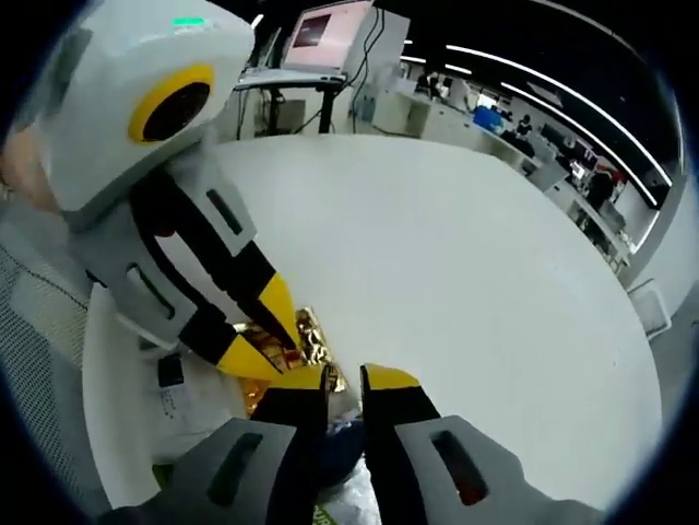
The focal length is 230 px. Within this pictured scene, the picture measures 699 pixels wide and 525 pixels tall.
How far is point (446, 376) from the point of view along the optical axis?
14.3cm

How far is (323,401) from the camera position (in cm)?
7.3

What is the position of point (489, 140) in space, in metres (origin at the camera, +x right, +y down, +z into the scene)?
(1.524, -1.309, 1.844)

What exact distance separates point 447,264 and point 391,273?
7.0cm

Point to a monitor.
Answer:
(328, 26)

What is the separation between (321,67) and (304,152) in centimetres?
30.1

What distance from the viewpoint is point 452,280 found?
0.211 m

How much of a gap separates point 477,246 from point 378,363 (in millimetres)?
206

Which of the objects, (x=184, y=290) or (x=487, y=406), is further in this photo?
(x=487, y=406)

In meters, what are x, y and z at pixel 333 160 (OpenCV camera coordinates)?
(-0.020, -0.173, 0.358)

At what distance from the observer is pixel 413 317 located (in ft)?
0.576

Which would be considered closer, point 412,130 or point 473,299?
point 473,299

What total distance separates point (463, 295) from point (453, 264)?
0.138 ft

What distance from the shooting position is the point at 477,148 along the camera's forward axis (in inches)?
75.81

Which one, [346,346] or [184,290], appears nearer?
[184,290]

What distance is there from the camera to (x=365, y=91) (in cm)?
299.3

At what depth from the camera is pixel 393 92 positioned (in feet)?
8.682

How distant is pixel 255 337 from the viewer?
0.139 m
